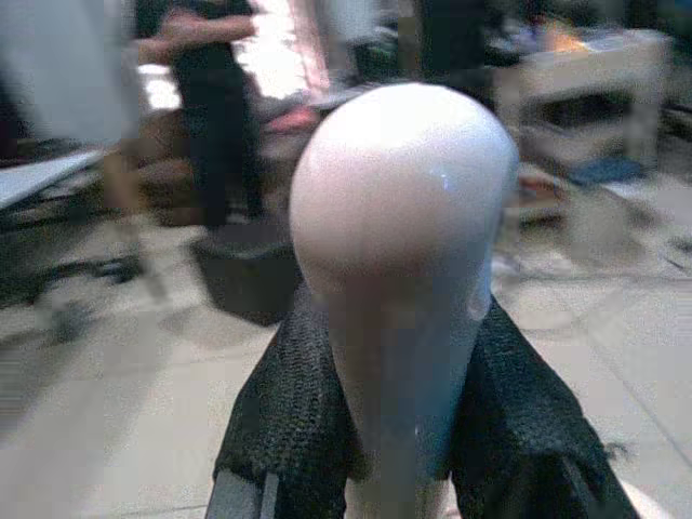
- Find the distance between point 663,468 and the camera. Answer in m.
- 0.851 m
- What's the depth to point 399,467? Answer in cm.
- 6.7 cm
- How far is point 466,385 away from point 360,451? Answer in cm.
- 1.8 cm
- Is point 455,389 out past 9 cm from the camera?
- No
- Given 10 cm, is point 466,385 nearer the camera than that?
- Yes
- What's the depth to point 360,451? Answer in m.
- 0.065 m
